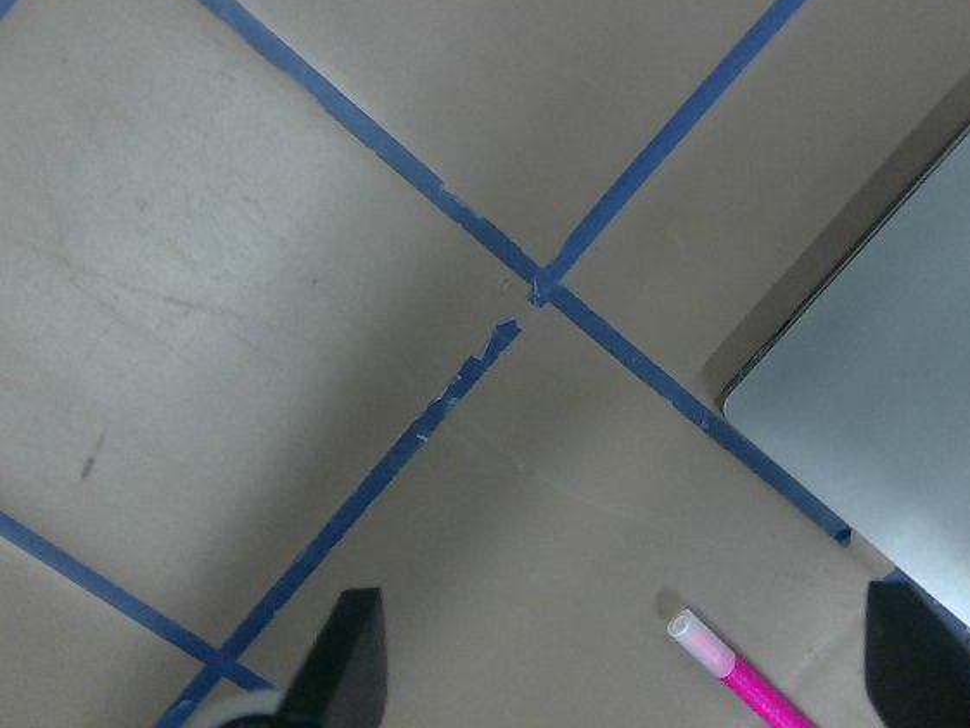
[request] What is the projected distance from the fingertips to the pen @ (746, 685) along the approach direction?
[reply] 0.23 metres.
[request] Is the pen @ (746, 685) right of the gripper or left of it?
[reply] Right.
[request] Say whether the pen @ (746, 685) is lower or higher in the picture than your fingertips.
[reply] In the picture, the pen @ (746, 685) appears lower than the fingertips.
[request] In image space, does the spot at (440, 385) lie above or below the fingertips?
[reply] The spot at (440, 385) appears above the fingertips in the frame.
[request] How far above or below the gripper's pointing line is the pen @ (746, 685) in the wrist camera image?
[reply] That's 0.16 metres down, gripper frame.
